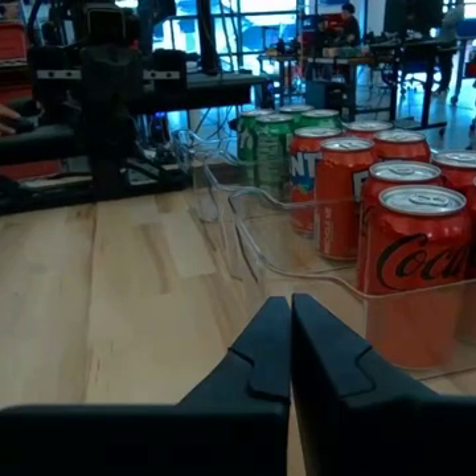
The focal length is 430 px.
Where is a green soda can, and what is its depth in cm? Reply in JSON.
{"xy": [275, 134], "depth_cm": 58.5}
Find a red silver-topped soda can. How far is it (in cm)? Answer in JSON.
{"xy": [463, 164], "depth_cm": 34.7}
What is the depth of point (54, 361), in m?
0.351
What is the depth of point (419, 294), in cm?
28.0
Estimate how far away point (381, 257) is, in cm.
28.9
